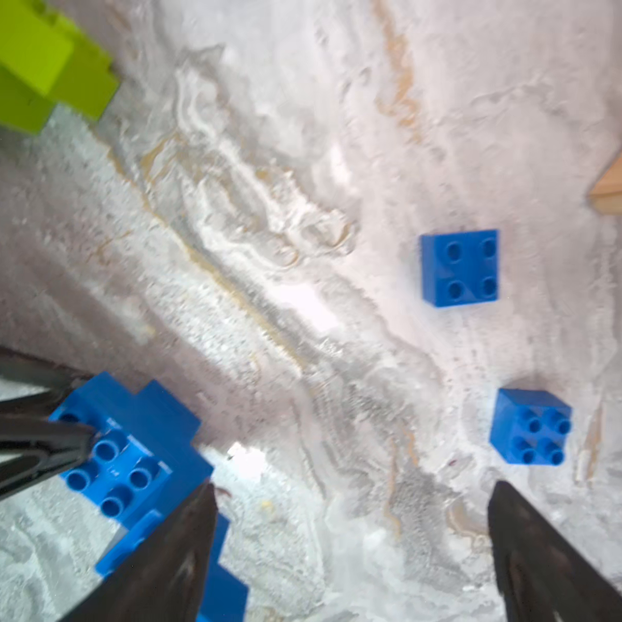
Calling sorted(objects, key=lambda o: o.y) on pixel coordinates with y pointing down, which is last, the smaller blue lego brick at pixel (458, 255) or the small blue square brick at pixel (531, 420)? The small blue square brick.
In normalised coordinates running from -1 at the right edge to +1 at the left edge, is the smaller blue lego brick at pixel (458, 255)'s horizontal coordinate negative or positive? Negative.
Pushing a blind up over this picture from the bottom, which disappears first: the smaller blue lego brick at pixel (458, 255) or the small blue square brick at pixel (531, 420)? The small blue square brick.
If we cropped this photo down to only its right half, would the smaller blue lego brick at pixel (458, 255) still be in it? Yes.
